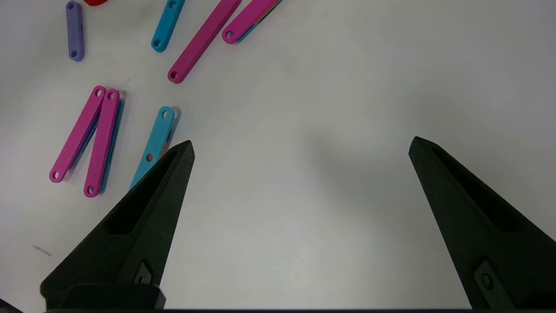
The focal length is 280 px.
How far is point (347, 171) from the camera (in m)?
0.27
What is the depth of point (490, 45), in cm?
25.3
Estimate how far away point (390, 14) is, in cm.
27.8
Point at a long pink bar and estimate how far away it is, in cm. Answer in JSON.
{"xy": [110, 102], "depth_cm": 33.1}
